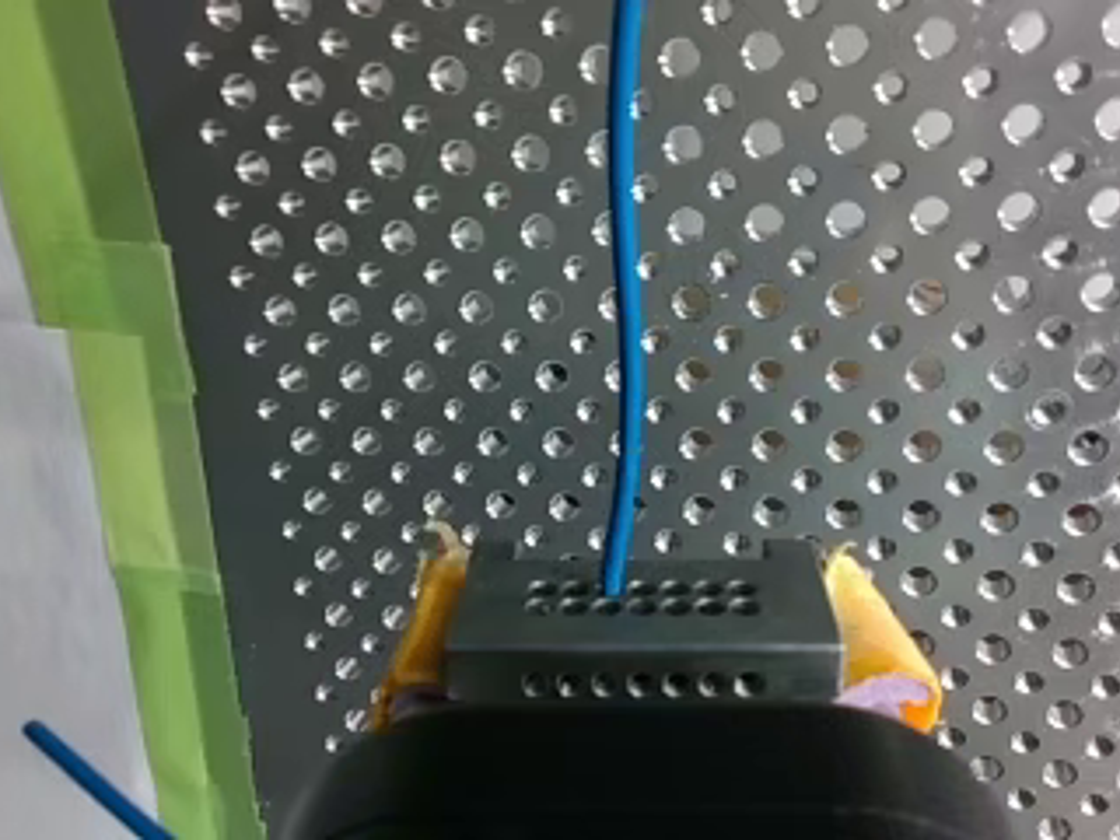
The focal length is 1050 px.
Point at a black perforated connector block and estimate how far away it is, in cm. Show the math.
Pixel: (715, 635)
Edge pixels: (453, 623), (834, 623)
Size in pixels = 834 - 453 = 381 px
Physical size ≈ 3.8 cm
Depth = focal length × physical size / size in pixels = 1050 × 3.8 / 381 = 10.5 cm
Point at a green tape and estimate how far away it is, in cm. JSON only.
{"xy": [40, 47], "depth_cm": 29.2}
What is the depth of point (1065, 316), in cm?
25.9
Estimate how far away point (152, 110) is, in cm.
29.1
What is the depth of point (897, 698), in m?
0.11
